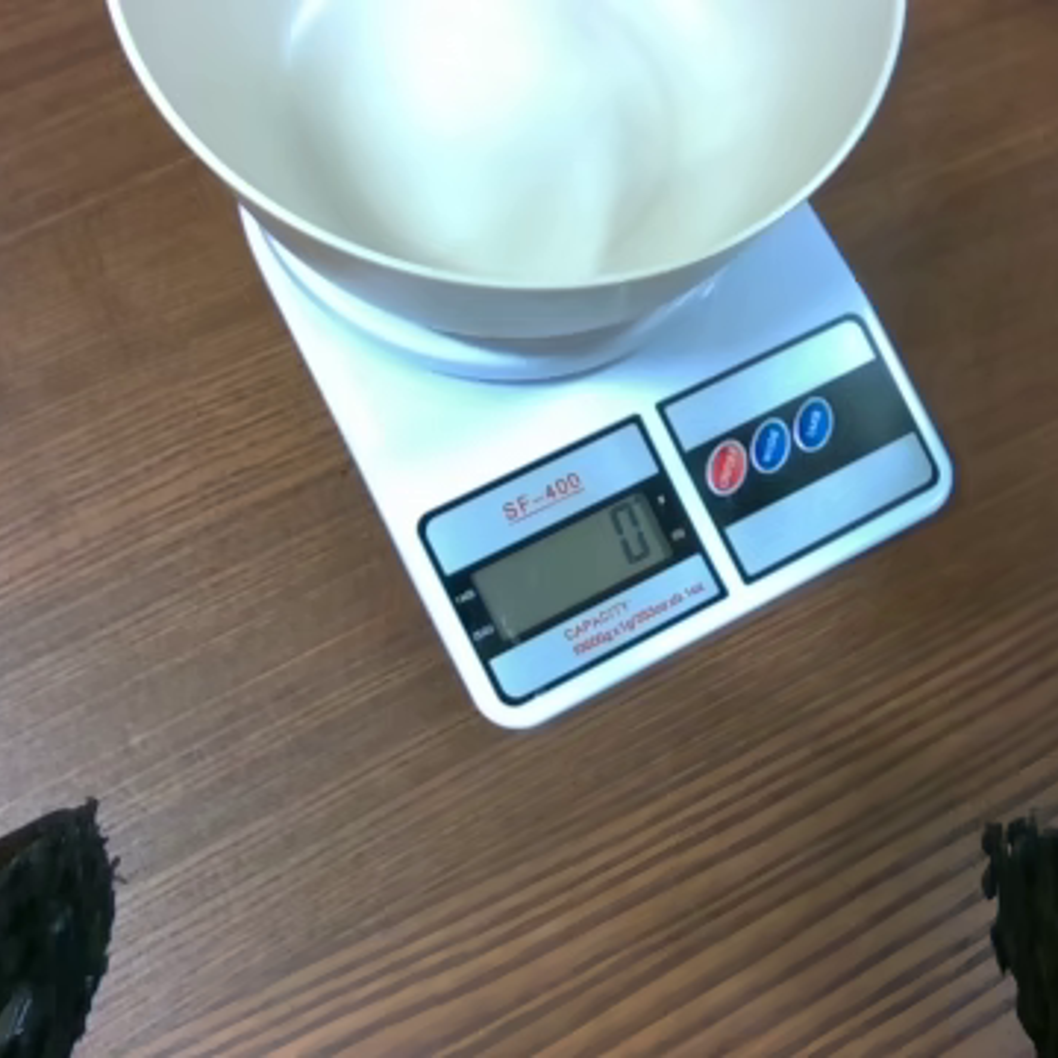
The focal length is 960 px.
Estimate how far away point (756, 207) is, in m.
0.21
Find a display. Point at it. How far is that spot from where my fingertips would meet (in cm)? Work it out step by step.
Where the fingertips would meet: at (565, 868), depth ~ 9.5 cm
Display: at (609, 545), depth ~ 25.6 cm
Ahead = object depth - fingertip depth = 25.6 - 9.5 = 16.1 cm
Right of the fingertips ~ 1.0 cm
Down from the fingertips ~ -3.0 cm
Straight-line distance = sqrt(ahead**2 + right**2 + down**2) = sqrt(16.1**2 + 1.0**2 + (-3.0)**2) = 16.4 cm
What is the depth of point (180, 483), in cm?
26.7
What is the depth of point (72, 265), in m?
0.28
